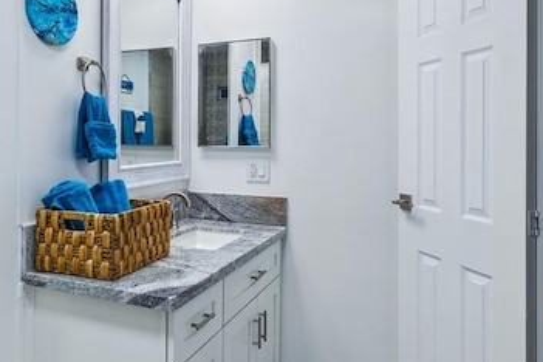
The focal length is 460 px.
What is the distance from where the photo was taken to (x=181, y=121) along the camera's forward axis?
241cm

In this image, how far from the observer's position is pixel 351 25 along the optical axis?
88.7 inches

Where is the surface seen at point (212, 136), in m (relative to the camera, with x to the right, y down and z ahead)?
(-0.32, -0.24, 2.46)

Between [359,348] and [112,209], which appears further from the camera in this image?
[359,348]

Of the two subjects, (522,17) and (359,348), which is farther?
(359,348)

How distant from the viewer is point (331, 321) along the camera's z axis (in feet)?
7.92

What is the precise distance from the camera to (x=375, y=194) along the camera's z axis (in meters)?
2.30

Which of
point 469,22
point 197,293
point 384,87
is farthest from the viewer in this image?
point 384,87

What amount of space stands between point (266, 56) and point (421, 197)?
3.19ft

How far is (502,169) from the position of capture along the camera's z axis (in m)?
1.72

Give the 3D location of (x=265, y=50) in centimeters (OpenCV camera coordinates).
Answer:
(-4, -67, 234)

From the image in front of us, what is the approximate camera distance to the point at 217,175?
250 centimetres

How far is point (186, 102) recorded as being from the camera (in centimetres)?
244

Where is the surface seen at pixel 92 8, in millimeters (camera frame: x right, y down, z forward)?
(-715, -690, 1697)

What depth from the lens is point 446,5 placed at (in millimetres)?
1864

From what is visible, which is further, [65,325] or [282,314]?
[282,314]

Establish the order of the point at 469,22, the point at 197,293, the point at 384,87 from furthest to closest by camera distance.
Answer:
the point at 384,87 > the point at 469,22 > the point at 197,293

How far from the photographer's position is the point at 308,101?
2.34 meters

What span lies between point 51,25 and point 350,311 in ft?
6.06

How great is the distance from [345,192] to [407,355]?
72 centimetres

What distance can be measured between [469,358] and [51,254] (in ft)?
5.08

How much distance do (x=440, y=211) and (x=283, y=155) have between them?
2.49 feet

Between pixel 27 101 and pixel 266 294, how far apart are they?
1368 millimetres
